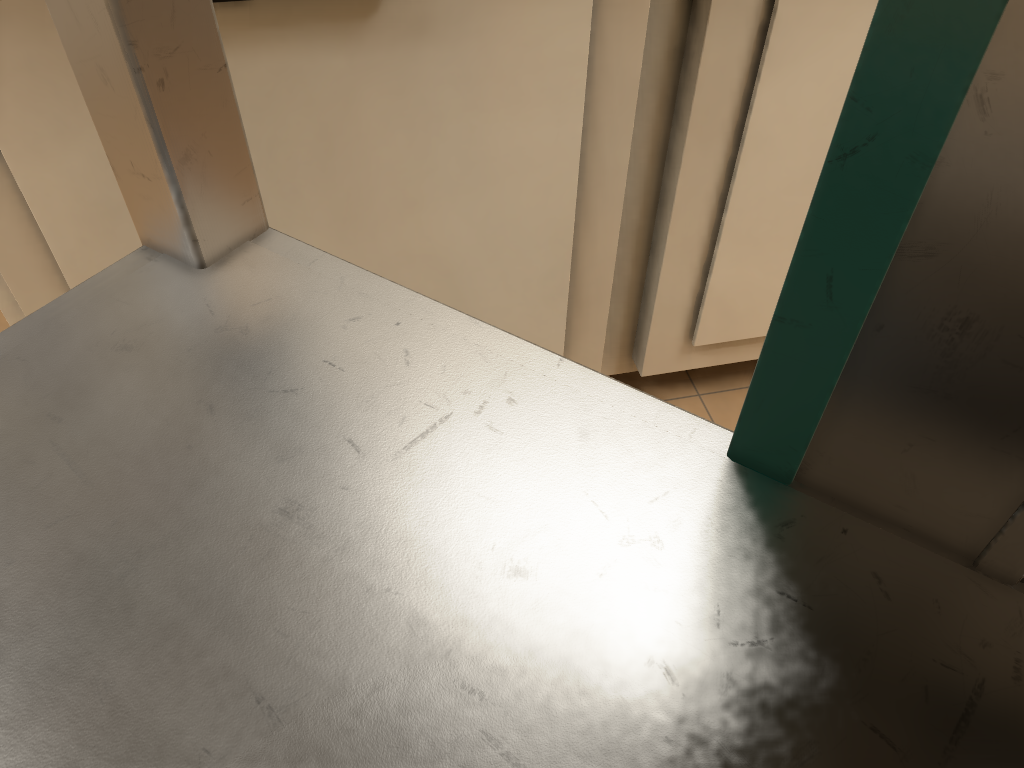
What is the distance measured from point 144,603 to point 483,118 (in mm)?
617

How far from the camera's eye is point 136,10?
0.250 m

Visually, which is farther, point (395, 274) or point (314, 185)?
point (395, 274)

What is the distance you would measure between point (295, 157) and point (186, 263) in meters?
0.444

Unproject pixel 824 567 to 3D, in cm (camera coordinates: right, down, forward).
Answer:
(9.0, 5.3, 22.6)

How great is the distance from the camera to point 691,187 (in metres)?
0.870

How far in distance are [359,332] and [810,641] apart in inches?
7.22

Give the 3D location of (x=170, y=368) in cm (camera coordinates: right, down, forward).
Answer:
(-12.2, -0.6, 27.8)

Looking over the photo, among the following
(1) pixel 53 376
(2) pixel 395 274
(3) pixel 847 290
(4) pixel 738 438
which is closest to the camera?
(3) pixel 847 290

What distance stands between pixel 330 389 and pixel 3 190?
0.614 meters

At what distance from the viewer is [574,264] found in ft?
2.994

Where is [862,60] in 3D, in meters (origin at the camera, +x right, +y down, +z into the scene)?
(0.072, -0.067, 0.161)

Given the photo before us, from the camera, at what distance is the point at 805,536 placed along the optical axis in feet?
0.764

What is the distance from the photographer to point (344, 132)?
2.366ft

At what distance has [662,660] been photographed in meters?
0.206

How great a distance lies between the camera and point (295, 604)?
0.215m

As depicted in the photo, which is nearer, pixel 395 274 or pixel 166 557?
pixel 166 557

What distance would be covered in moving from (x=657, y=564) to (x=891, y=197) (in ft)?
0.378

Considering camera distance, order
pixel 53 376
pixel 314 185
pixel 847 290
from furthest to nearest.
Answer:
1. pixel 314 185
2. pixel 53 376
3. pixel 847 290

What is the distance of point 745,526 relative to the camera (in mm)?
235

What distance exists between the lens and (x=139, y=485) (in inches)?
9.55

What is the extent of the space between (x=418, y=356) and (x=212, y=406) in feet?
0.238

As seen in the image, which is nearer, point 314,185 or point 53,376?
point 53,376
